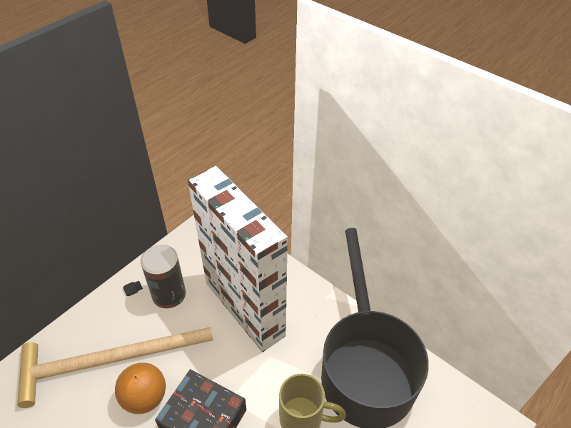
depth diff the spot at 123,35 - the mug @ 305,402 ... 2511 mm.
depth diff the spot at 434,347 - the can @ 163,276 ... 566 mm.
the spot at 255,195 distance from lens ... 2472 mm.
